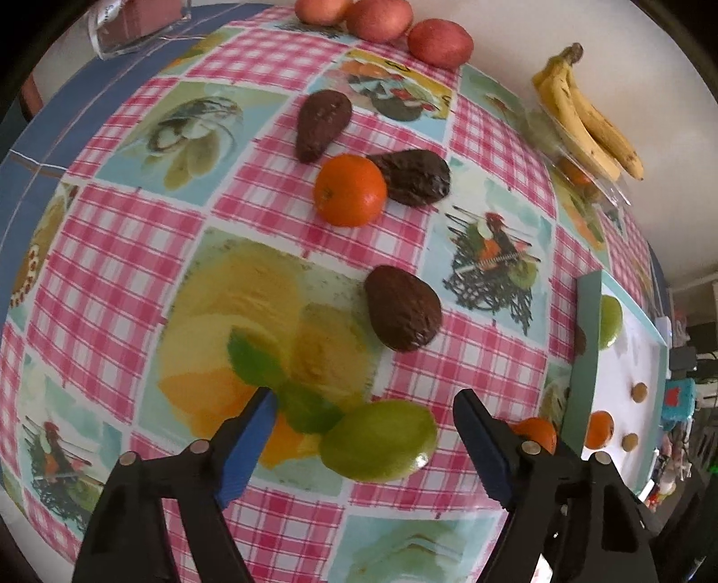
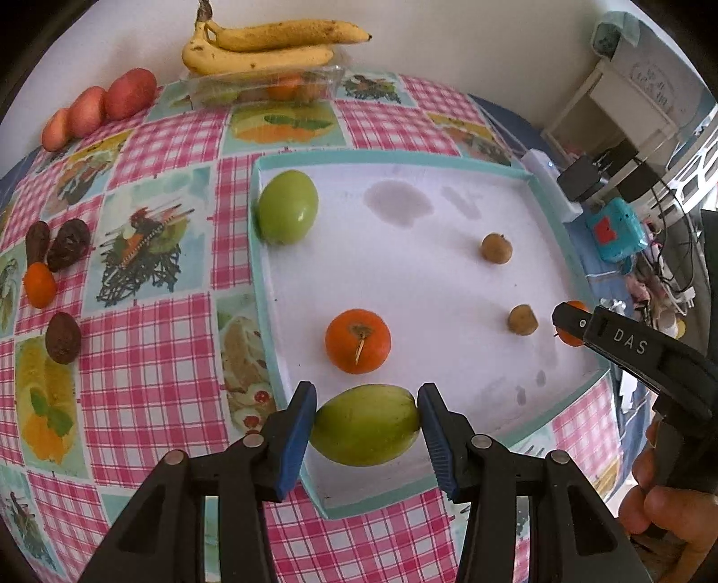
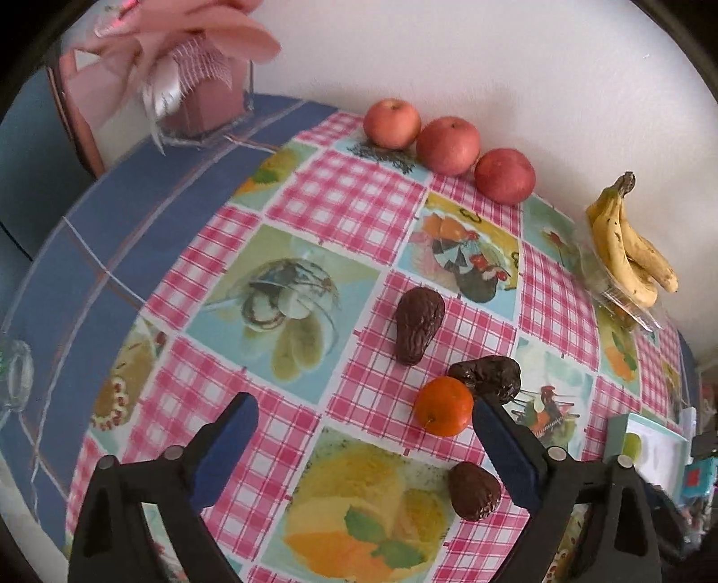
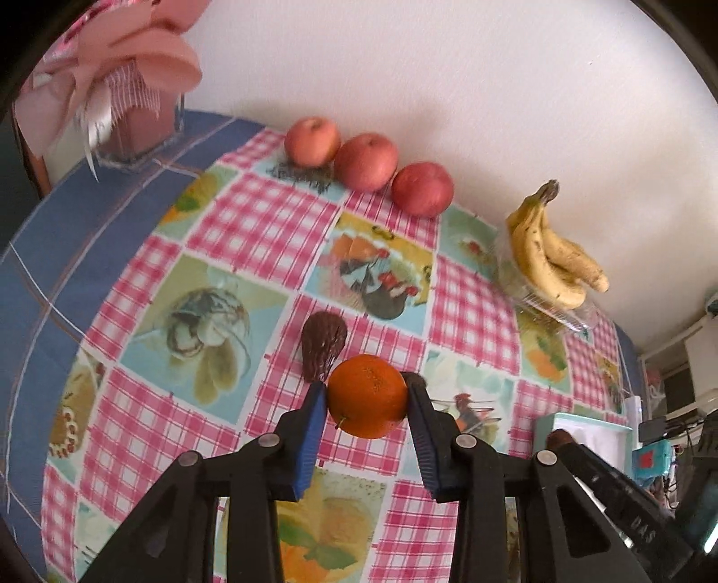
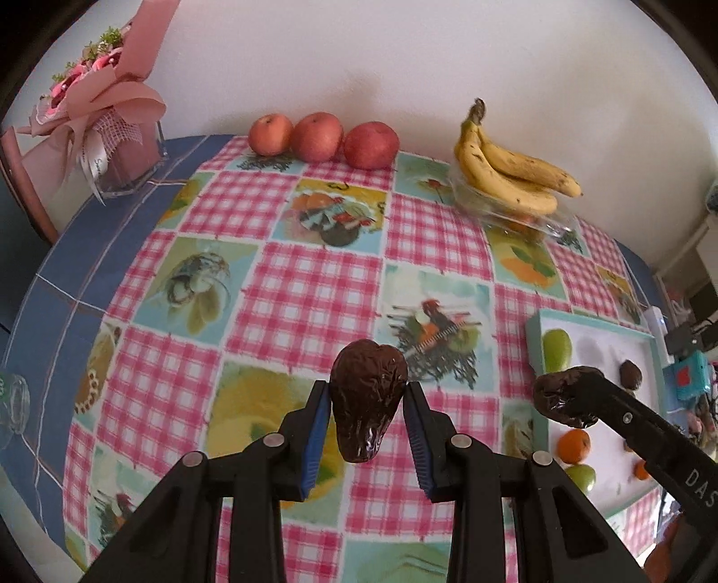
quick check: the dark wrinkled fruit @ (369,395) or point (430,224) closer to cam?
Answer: Between the dark wrinkled fruit @ (369,395) and point (430,224), the one more in the foreground is the dark wrinkled fruit @ (369,395).
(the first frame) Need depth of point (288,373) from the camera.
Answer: Point (288,373) sits 0.13 meters from the camera.
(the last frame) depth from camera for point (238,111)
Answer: Relative to the camera, point (238,111) sits at a depth of 0.35 meters.
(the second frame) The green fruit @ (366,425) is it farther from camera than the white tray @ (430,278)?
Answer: no
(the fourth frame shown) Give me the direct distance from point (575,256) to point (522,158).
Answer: Measured in 3D, the distance from point (575,256) to point (522,158) is 0.15 meters.
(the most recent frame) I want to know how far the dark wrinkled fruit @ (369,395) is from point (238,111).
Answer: distance from the dark wrinkled fruit @ (369,395) to point (238,111) is roughly 0.51 meters
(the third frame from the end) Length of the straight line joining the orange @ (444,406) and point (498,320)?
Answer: The actual distance between the orange @ (444,406) and point (498,320) is close to 0.11 meters.
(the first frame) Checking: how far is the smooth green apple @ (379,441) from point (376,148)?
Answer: distance from the smooth green apple @ (379,441) to point (376,148) is roughly 0.18 meters
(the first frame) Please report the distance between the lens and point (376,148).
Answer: Point (376,148) is at a depth of 0.16 meters.
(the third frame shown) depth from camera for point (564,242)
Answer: Point (564,242) lies at roughly 0.29 meters from the camera.
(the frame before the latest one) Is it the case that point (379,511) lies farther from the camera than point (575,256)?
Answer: no
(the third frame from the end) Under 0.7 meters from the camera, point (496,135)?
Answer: yes
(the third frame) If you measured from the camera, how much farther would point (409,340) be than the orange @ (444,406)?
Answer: Seen from the camera, point (409,340) lies further off than the orange @ (444,406) by about 0.03 meters.
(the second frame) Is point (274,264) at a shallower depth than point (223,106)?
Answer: yes
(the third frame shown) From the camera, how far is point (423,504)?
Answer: The camera's distance to point (423,504) comes out to 0.15 meters.
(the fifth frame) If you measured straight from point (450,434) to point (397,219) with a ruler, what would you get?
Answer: The segment joining point (450,434) and point (397,219) has a length of 0.27 meters.
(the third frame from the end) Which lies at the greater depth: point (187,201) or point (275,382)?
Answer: Comparing how far point (187,201) and point (275,382) are from the camera, the farther is point (187,201).
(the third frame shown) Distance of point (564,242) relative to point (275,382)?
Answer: From point (275,382) to point (564,242) it is 0.38 meters.
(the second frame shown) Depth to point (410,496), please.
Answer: The photo places point (410,496) at a depth of 0.12 meters.
